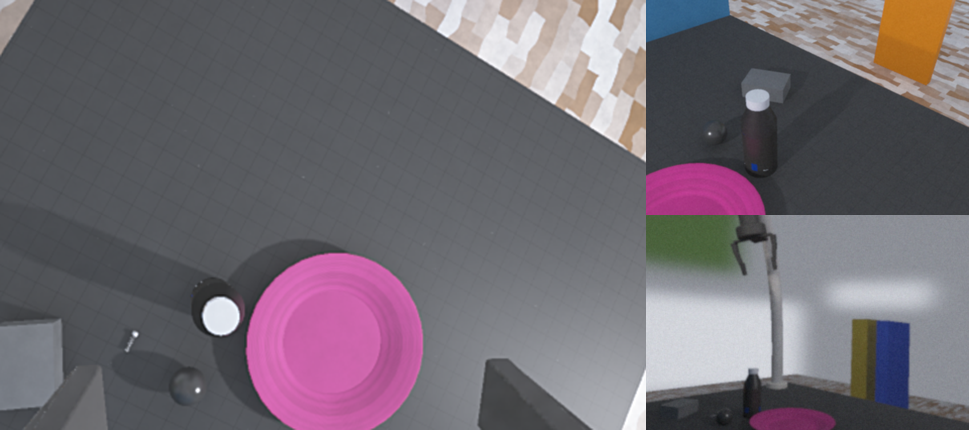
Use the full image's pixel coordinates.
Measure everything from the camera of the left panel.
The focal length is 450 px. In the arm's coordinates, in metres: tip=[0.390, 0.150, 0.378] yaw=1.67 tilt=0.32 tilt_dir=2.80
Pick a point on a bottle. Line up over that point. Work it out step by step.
Bottle: pixel (215, 307)
Going straight down, the gripper lands at: (215, 287)
Gap right in the image ≈ -0.002 m
Gap up in the image ≈ -0.014 m
Image right, in the arm's axes = (cos(yaw), sin(yaw)) = (cos(1.67), sin(1.67)) = (-0.099, 0.995)
Image up, in the arm's axes = (-sin(yaw), cos(yaw)) = (-0.995, -0.099)
Move = gap right · image right + gap up · image up = -0.002 · (-0.099, 0.995) + (-0.014) · (-0.995, -0.099) = (0.014, -0.001) m
Goal = tip + move = (0.390, 0.150) + (0.014, -0.001) = (0.404, 0.149) m
Length of the move = √(0.014² + (-0.001)²) = 0.014 m
Lined up to begin with (within 0.02 m)? 0.014 < 0.02, so yes
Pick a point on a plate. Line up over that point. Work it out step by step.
Plate: pixel (334, 345)
Going straight down, the gripper lands at: (215, 287)
Gap right in the image ≈ 0.141 m
Gap up in the image ≈ -0.079 m
Image right, in the arm's axes = (cos(yaw), sin(yaw)) = (cos(1.67), sin(1.67)) = (-0.099, 0.995)
Image up, in the arm's axes = (-sin(yaw), cos(yaw)) = (-0.995, -0.099)
Move = gap right · image right + gap up · image up = 0.141 · (-0.099, 0.995) + (-0.079) · (-0.995, -0.099) = (0.065, 0.148) m
Goal = tip + move = (0.390, 0.150) + (0.065, 0.148) = (0.455, 0.298) m
Length of the move = √(0.065² + 0.148²) = 0.162 m
Lined up to begin with (within 0.02 m)? 0.162 ≥ 0.02, so no
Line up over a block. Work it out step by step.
Block: pixel (25, 362)
Going straight down, the gripper lands at: (215, 287)
Gap right in the image ≈ -0.183 m
Gap up in the image ≈ -0.074 m
Image right, in the arm's axes = (cos(yaw), sin(yaw)) = (cos(1.67), sin(1.67)) = (-0.099, 0.995)
Image up, in the arm's axes = (-sin(yaw), cos(yaw)) = (-0.995, -0.099)
Move = gap right · image right + gap up · image up = -0.183 · (-0.099, 0.995) + (-0.074) · (-0.995, -0.099) = (0.092, -0.175) m
Goal = tip + move = (0.390, 0.150) + (0.092, -0.175) = (0.482, -0.025) m
Length of the move = √(0.092² + (-0.175)²) = 0.198 m
Lined up to begin with (within 0.02 m)? 0.198 ≥ 0.02, so no
